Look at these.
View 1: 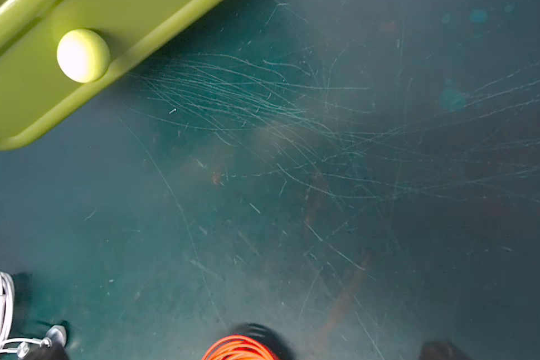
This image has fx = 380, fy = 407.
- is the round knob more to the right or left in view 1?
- left
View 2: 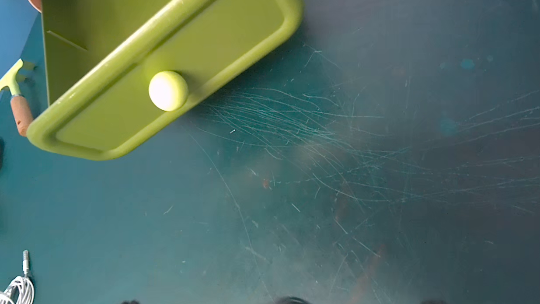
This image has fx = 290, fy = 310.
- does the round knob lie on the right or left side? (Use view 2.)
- left
